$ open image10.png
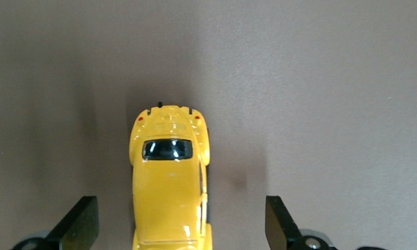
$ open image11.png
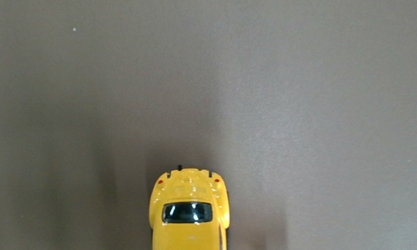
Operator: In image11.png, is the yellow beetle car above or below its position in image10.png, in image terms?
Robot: below
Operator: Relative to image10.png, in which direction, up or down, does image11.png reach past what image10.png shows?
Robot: up
